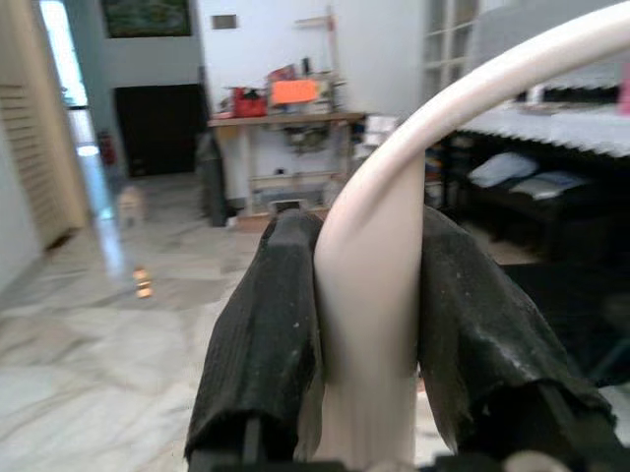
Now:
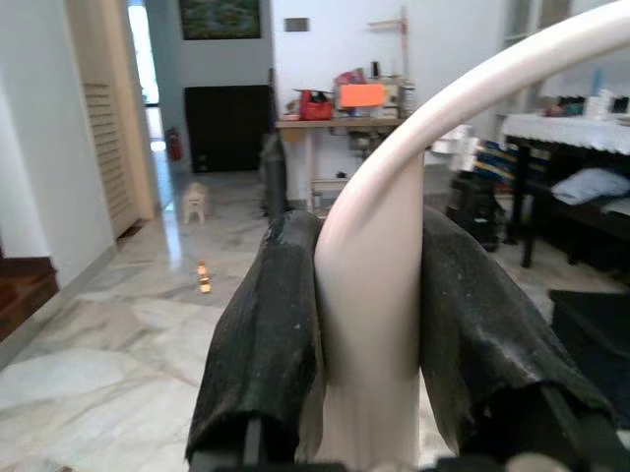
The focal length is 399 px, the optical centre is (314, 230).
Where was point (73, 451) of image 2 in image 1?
out of view
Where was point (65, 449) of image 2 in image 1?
out of view
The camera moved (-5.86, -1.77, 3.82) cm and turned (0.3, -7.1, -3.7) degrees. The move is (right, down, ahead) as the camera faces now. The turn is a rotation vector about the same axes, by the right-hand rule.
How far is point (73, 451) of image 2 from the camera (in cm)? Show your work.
Match in image 1: out of view, so can't triangulate
Depth ~ 103.8 cm
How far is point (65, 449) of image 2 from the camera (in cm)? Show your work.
Match in image 1: out of view, so can't triangulate
Depth ~ 104.4 cm
